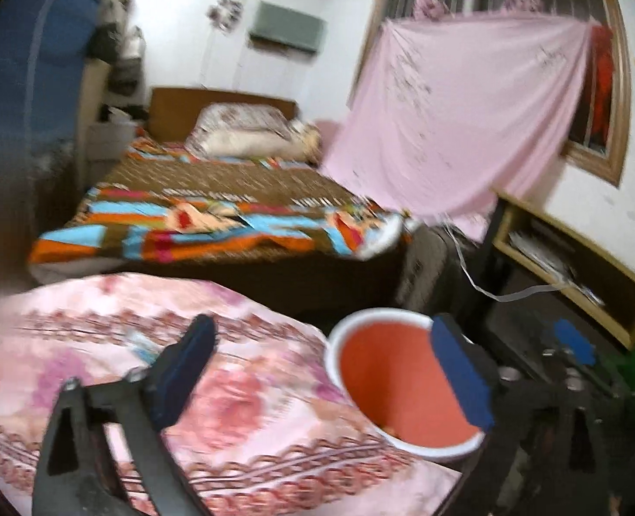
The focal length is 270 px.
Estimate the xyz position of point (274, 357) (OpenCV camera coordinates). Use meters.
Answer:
(-0.042, 0.097, 0.247)

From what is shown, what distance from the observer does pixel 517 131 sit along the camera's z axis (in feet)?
2.46

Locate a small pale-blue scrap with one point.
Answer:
[143,346]

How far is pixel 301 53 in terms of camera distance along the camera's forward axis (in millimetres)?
2083

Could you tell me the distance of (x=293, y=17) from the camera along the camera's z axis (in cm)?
176.8

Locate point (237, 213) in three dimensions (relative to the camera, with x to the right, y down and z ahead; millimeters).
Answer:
(-276, -149, 881)

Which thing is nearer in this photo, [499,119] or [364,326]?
[364,326]

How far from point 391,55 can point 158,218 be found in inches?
63.77

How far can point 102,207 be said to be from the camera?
63.8 cm

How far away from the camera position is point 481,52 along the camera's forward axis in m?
0.79

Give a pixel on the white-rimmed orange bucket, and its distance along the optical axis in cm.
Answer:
(338, 346), 34.0 cm

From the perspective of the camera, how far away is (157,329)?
0.746 ft

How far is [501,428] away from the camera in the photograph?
0.157ft

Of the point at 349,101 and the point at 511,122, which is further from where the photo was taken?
the point at 349,101

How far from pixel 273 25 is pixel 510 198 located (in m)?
2.50

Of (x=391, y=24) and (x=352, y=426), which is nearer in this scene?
(x=352, y=426)

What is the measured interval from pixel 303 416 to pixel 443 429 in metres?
0.35

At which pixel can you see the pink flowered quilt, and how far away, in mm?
[246, 408], 190 mm

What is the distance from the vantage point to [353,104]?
5.298ft

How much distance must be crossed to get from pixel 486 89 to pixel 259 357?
130.3 centimetres
